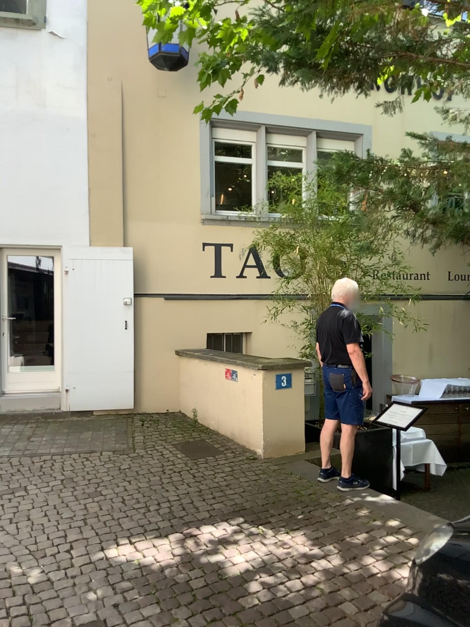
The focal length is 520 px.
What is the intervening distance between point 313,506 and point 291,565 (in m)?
0.85

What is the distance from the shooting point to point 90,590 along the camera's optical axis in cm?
288

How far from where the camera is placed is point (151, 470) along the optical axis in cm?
473

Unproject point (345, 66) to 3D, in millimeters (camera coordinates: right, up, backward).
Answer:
(848, 1907, -4039)

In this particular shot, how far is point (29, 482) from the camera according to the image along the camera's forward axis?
445 centimetres

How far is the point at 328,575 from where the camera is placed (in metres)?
2.96

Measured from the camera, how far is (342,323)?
168 inches

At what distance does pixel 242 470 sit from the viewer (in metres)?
4.73

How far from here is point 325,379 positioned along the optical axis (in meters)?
4.35

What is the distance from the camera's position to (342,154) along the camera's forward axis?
3.11 metres

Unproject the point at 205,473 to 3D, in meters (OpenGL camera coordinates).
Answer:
(-0.27, -1.45, -4.67)

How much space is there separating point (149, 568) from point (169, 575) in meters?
0.15

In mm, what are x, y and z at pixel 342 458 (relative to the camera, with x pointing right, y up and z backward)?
(886, -1215, -4316)

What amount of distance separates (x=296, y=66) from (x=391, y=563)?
374 centimetres

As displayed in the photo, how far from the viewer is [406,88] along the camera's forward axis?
407 cm
